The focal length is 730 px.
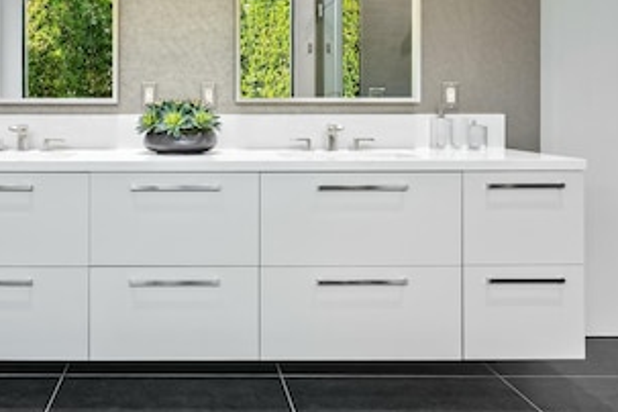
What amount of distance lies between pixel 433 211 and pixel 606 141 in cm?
136

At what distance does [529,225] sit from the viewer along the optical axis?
8.17 ft

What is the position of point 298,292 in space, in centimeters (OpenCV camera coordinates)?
(-4, 27, 239)

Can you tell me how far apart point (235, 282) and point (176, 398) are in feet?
1.69

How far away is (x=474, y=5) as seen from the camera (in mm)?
3064

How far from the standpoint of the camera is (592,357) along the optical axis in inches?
127

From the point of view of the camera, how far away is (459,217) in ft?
8.05

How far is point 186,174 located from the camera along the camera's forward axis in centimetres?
229

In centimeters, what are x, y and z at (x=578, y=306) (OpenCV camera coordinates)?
(83, 31, 254)

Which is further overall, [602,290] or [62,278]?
[602,290]

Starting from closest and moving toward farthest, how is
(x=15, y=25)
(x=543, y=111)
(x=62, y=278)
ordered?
(x=62, y=278), (x=15, y=25), (x=543, y=111)

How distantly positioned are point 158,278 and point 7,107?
3.58 feet

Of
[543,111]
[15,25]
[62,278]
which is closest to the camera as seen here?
[62,278]

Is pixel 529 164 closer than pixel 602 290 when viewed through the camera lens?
Yes

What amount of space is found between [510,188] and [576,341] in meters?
0.53

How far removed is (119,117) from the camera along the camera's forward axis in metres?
2.87

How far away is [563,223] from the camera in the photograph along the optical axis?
8.22 feet

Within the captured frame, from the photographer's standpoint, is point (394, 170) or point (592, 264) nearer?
point (394, 170)

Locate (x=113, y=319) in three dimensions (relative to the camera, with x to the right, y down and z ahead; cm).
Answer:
(-62, 36, 228)

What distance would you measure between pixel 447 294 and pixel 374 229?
0.31m

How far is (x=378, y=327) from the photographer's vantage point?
2434 millimetres

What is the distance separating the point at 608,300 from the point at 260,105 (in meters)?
1.77

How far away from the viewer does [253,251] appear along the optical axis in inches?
92.3
